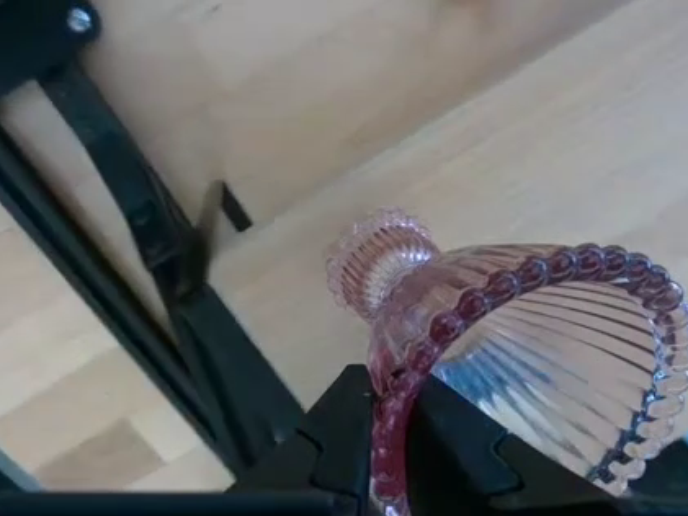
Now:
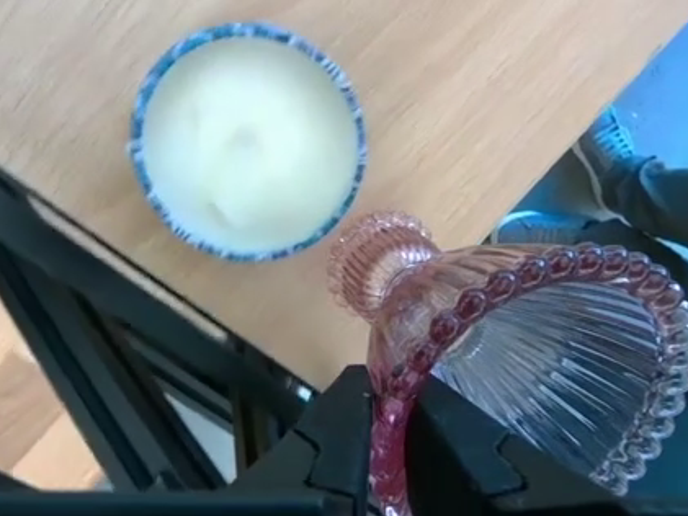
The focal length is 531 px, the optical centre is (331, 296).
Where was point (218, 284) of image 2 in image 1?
hidden
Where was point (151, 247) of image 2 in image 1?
hidden
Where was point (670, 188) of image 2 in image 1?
hidden
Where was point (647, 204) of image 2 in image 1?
hidden
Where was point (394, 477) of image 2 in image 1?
on the gripper
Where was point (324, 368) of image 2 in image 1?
out of view
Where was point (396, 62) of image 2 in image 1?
hidden
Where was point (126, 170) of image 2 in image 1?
hidden
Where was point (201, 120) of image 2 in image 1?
hidden
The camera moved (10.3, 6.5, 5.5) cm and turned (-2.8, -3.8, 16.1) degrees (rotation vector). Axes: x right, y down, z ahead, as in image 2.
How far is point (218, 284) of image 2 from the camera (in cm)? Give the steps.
Same point in image 1: hidden, so can't triangulate
Depth by eye ≈ 18.4 cm
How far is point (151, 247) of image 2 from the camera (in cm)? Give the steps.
Same point in image 1: hidden, so can't triangulate
Depth by eye ≈ 17.4 cm
